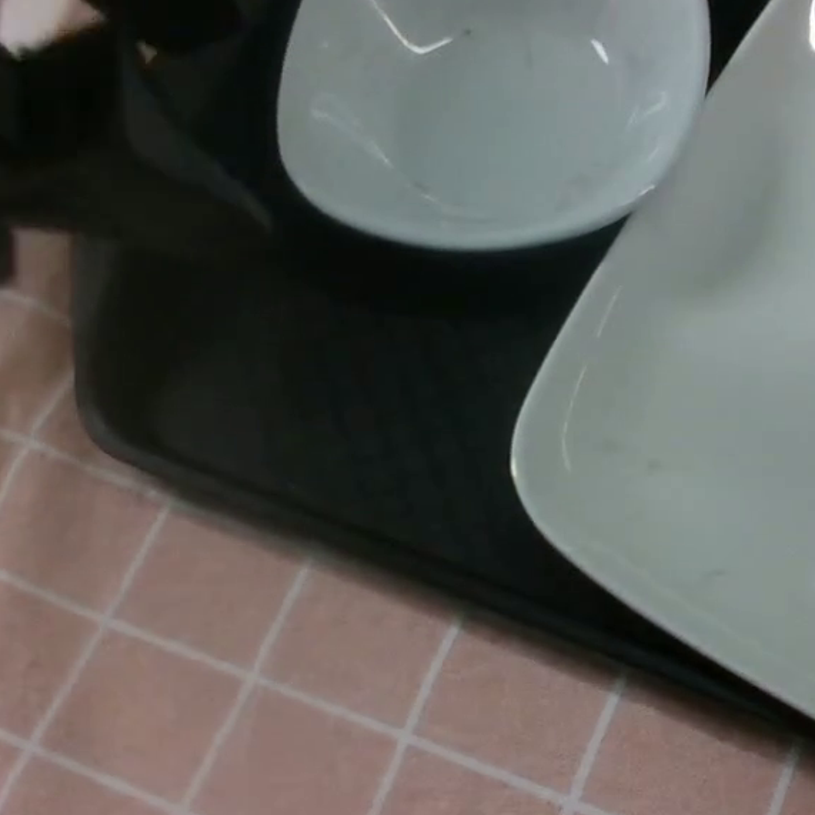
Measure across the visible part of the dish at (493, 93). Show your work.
Physical size: about 12.6 cm
Edges: (277, 112), (695, 112)
Apparent size = 695 - 277 = 418 px
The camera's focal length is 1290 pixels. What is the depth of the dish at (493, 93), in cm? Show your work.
Distance from the camera = focal length * physical size / apparent size = 1290 * 12.6 / 418 = 38.9 cm
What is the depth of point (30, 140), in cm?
22.7
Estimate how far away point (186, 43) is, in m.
0.299
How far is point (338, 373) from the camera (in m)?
0.386
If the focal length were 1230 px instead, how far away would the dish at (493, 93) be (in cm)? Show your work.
Distance from the camera = focal length * physical size / apparent size = 1230 * 12.6 / 418 = 37.1 cm
